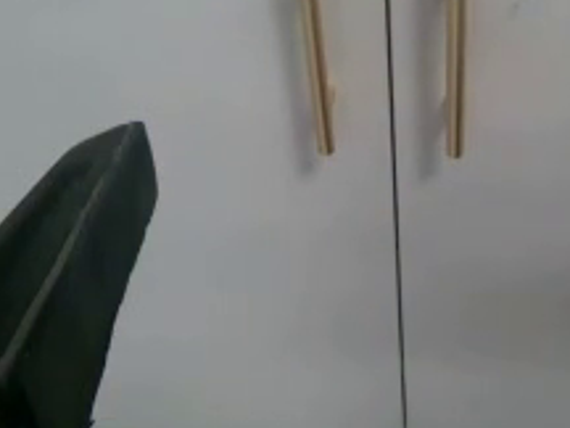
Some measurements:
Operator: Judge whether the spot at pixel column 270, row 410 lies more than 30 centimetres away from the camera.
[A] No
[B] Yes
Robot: B
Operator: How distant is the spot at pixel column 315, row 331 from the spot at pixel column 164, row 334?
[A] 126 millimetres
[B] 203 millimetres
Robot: A
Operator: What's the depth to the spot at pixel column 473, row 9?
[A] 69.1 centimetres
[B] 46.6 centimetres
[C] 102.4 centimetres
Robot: B
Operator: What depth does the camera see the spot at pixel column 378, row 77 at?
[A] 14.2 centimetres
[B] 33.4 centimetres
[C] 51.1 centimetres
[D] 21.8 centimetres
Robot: C
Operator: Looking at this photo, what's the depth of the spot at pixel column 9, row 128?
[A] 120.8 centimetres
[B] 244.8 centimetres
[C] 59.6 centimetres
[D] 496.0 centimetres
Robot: C
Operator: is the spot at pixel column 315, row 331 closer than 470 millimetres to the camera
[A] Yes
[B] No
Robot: B
